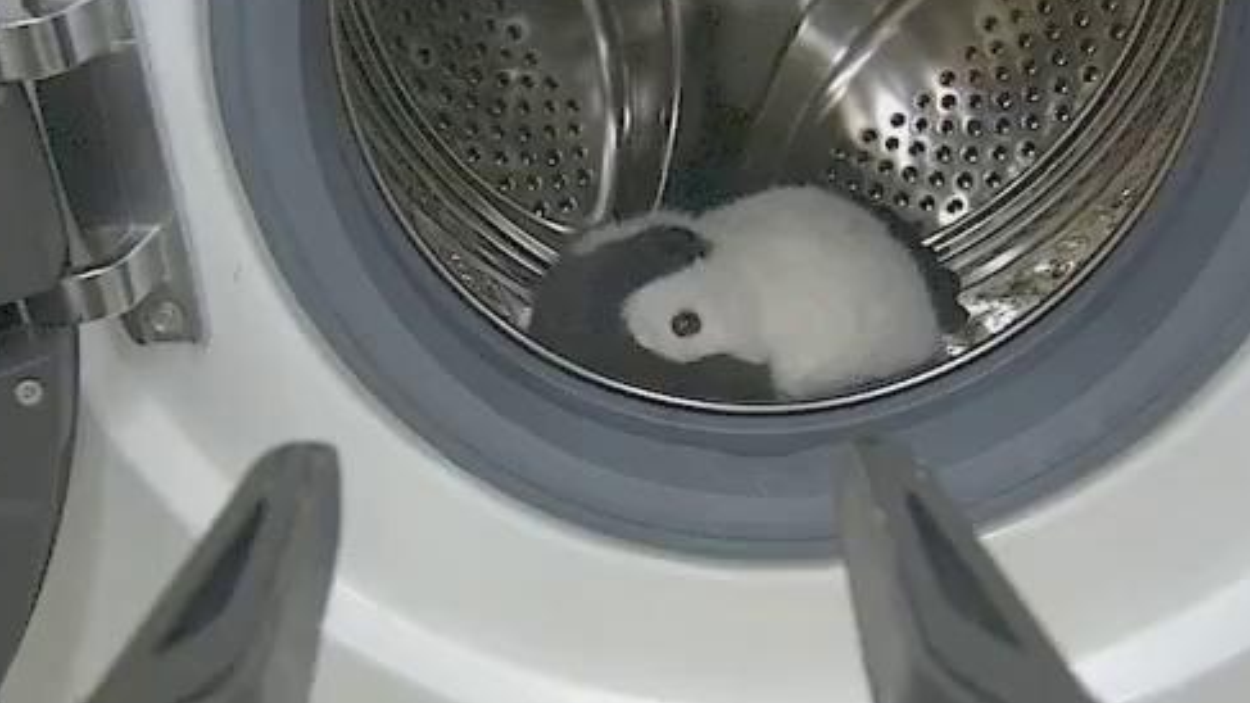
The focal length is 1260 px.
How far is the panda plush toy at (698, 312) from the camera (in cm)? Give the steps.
Real size ≈ 16.0 cm
Endpoints: (542, 344), (940, 264)
Size in pixels = √((940 − 542)² + (344 − 264)²) = 406 px
Depth = focal length × real size / size in pixels = 1260 × 16.0 / 406 = 49.7 cm
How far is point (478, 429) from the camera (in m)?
0.44
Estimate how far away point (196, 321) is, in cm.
42.1
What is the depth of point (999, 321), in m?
0.47
